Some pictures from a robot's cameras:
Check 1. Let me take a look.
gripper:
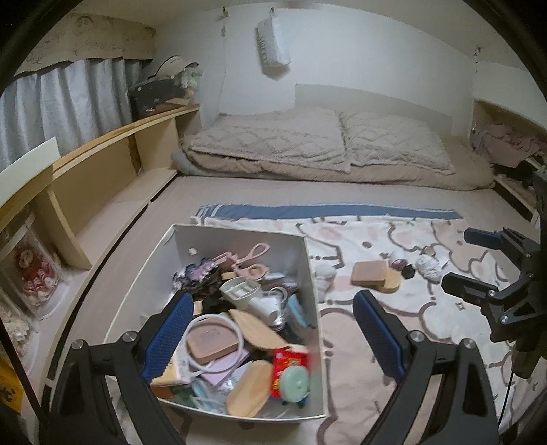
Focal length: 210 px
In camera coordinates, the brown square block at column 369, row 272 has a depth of 0.408 m.
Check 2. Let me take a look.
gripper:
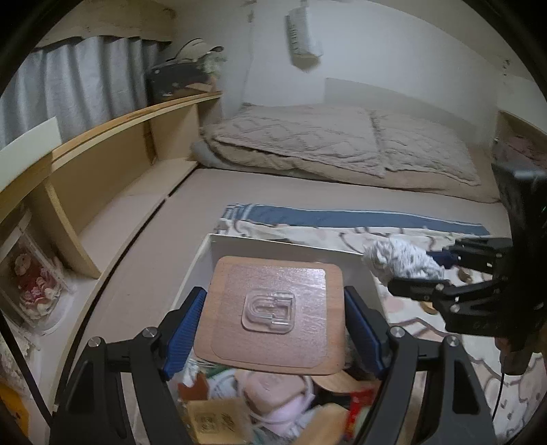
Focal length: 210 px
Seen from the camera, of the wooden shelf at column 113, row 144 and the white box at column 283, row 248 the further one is the wooden shelf.
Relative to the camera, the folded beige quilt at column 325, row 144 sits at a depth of 0.751 m.
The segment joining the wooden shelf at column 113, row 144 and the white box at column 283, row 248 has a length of 0.740 m.
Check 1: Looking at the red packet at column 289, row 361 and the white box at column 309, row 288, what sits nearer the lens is the red packet.
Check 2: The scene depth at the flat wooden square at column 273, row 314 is 0.097 m.
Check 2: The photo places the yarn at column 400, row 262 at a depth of 0.151 m.
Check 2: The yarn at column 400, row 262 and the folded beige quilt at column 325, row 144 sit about 0.715 m from each other.
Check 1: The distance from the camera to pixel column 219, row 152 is 0.818 m.
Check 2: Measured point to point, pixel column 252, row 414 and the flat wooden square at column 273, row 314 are 0.166 m apart.
